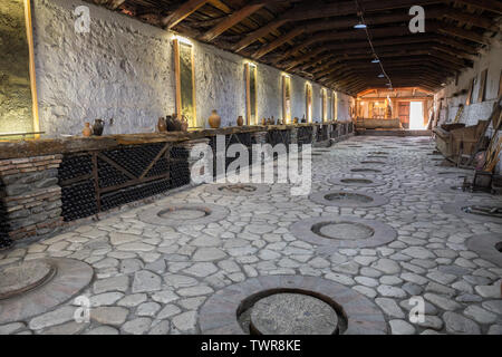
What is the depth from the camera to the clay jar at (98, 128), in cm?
594.1
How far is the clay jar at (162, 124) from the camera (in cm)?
764.8
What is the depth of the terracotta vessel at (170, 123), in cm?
780.9
